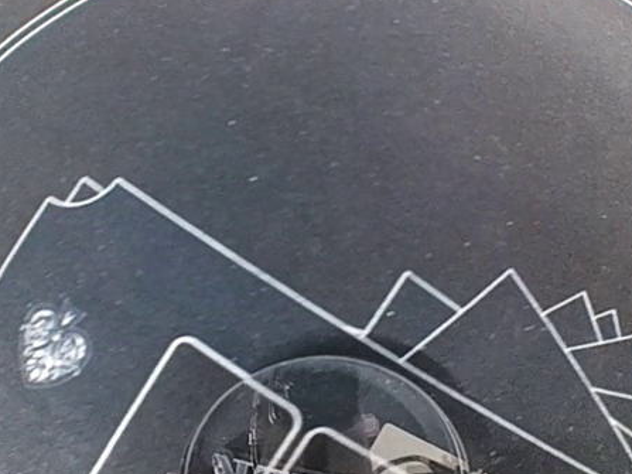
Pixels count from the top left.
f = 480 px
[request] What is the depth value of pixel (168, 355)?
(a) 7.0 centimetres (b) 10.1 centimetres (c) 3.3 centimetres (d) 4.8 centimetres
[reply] (b)
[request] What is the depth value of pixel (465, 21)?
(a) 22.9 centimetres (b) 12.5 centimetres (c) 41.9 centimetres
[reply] (b)
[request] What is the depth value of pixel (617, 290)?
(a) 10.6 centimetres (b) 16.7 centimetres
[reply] (a)
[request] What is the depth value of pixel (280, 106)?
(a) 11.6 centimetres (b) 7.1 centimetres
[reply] (a)
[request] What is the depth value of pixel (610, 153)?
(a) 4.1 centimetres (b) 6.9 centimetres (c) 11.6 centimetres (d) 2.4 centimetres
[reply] (c)
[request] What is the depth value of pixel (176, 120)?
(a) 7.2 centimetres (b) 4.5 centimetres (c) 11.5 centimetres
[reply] (c)
